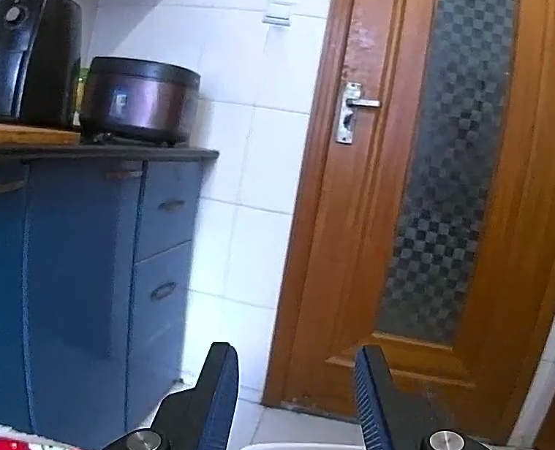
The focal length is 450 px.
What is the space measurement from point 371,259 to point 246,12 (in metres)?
0.843

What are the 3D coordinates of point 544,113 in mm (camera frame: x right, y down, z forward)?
(788, -340, 1148)

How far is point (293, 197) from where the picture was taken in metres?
1.332

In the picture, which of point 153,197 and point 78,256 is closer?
point 78,256

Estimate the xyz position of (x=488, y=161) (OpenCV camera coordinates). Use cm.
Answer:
(61.4, -19.1, 121.3)

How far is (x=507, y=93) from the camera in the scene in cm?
117.3

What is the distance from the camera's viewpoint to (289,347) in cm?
139.2

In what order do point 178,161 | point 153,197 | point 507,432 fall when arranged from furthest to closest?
point 507,432 > point 178,161 > point 153,197

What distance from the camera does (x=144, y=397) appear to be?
1184 mm

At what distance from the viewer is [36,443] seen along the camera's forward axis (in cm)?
31.2

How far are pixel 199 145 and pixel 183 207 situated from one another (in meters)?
0.228

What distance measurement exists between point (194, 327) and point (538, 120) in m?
1.267

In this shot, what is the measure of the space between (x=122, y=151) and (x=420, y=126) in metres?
0.832

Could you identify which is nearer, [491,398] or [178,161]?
[178,161]

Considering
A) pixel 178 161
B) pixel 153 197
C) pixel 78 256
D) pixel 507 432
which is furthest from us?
pixel 507 432

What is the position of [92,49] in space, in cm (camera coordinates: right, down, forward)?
(-63.8, -60.3, 137.6)

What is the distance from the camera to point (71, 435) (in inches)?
31.46

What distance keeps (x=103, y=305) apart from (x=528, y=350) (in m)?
1.238

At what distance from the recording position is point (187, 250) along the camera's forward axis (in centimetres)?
133.5

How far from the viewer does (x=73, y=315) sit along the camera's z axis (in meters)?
0.779

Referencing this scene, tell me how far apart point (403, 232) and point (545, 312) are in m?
0.536

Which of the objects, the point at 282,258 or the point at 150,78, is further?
the point at 282,258

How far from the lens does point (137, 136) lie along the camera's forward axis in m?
1.074
